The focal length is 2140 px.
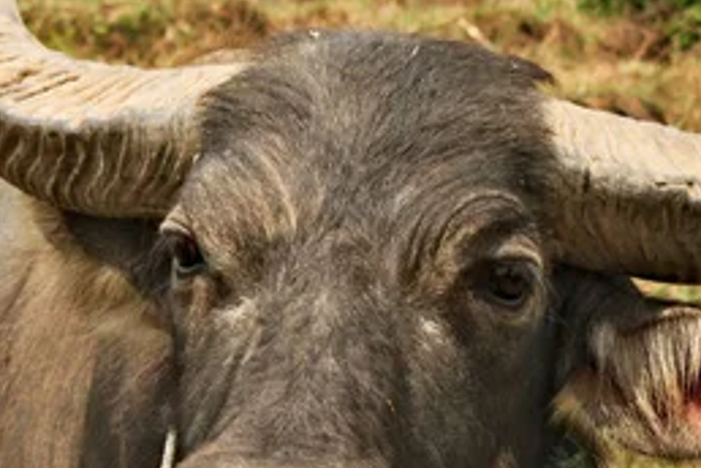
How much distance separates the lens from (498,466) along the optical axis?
278 cm

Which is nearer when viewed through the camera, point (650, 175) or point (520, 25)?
point (650, 175)

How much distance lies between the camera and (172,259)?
9.22ft

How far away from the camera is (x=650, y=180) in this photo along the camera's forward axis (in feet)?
8.95

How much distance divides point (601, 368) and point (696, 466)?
0.72 ft

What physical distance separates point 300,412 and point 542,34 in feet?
33.3

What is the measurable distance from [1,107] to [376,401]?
0.74 metres

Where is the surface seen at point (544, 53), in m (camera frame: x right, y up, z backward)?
(1.08, 1.01, -12.03)

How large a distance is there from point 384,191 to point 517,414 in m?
0.36

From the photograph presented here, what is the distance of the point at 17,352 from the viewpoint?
324 cm

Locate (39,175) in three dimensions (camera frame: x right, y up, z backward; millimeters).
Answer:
(-421, 79, -2906)

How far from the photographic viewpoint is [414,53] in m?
2.89

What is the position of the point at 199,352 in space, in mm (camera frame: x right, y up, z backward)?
(-188, -147, -2672)

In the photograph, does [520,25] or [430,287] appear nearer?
[430,287]

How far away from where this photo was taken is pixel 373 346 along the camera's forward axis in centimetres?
256

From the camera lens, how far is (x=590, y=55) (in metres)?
12.1

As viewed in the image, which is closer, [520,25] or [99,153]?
[99,153]

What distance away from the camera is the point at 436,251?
2653 millimetres

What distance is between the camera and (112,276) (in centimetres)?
296

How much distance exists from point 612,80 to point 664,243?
8.47 meters

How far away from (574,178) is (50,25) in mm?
8689
